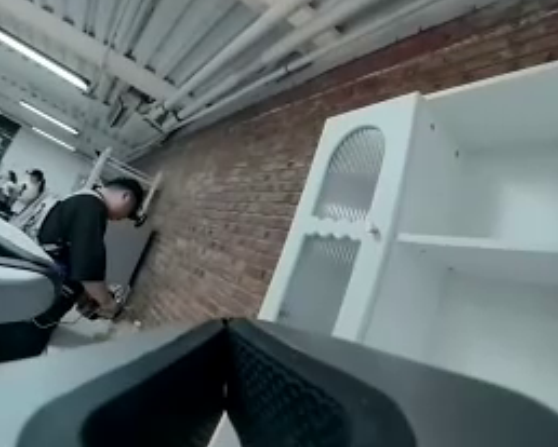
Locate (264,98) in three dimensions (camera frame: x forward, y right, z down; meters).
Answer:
(2.105, -0.084, -0.849)

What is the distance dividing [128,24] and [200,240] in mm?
1928

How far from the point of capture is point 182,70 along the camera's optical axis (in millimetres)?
2743

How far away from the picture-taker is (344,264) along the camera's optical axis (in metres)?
0.69

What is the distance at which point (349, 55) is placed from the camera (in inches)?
58.03

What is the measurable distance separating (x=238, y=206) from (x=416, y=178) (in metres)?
1.25

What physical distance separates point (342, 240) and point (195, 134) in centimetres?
266.3

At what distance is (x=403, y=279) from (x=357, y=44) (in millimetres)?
1201

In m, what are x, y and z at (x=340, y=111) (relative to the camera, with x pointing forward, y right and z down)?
(1.410, 0.286, -0.498)

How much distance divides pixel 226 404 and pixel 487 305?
0.72 m

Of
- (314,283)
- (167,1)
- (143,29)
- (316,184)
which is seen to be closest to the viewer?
(314,283)

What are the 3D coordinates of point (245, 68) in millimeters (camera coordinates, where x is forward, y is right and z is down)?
(1807, -188, -933)

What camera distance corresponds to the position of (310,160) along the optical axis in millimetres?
1455

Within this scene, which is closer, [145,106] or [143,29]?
[143,29]

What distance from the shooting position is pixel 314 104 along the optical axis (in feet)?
5.24

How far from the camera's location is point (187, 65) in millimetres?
2645

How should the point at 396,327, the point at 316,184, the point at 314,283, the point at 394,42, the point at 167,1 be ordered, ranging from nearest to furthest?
the point at 396,327 → the point at 314,283 → the point at 316,184 → the point at 394,42 → the point at 167,1

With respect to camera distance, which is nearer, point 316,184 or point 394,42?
point 316,184

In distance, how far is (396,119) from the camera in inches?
27.19

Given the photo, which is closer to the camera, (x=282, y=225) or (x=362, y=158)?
(x=362, y=158)

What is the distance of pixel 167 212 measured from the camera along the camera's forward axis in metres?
2.74

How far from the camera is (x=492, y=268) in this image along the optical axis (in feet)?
1.94

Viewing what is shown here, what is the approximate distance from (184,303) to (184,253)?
39.2 cm
